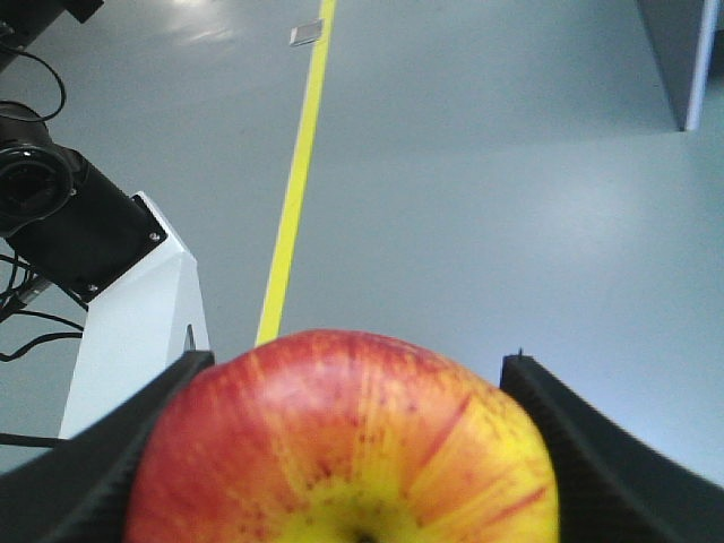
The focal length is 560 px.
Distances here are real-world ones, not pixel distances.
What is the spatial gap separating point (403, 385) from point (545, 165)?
4.612 feet

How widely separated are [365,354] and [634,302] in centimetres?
118.0

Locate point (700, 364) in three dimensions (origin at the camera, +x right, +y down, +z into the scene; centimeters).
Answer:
(61.8, 20.5, 103.4)

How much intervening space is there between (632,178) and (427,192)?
1.596 ft

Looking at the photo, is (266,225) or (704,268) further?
(266,225)

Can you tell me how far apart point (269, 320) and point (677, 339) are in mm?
911

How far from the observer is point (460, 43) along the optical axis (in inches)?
70.06

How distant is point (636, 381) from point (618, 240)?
12.59 inches

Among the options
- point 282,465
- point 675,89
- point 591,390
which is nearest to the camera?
point 282,465

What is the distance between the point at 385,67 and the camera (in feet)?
6.04

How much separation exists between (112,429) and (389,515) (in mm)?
46

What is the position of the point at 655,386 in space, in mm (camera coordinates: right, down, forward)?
(538, 246, 1039)

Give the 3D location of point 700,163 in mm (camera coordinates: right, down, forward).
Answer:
(755, -200, 1263)

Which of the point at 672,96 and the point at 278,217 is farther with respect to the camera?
the point at 278,217

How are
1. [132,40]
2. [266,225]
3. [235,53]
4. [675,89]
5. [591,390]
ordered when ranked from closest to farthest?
1. [591,390]
2. [675,89]
3. [266,225]
4. [235,53]
5. [132,40]

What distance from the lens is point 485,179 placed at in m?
1.44

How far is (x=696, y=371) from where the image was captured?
40.56 inches

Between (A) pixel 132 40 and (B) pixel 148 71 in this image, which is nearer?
(B) pixel 148 71

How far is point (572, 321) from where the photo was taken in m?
1.16

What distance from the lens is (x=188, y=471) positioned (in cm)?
8.5

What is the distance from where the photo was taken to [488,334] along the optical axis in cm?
120.6

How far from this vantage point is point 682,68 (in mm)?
1249

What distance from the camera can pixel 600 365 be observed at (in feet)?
3.59
